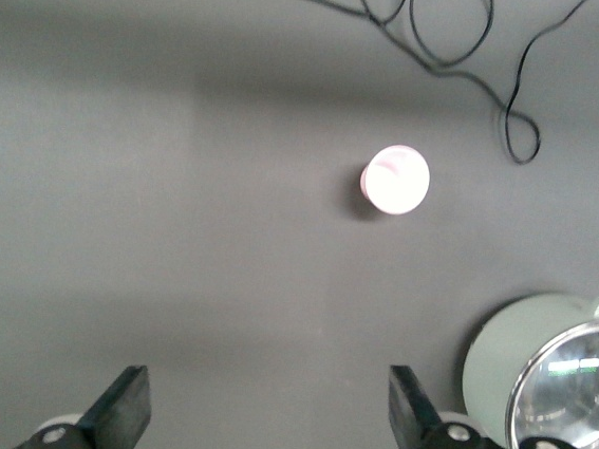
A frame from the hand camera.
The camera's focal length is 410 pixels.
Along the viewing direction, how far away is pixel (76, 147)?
~544 millimetres

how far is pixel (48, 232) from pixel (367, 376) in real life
~490 millimetres

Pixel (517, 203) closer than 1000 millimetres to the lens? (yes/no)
Yes

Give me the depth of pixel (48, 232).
~548 millimetres

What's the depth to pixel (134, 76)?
~543 millimetres

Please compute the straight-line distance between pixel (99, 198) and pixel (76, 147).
~74 millimetres

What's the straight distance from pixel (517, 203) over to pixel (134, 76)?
~555 millimetres

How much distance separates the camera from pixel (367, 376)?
~584 millimetres

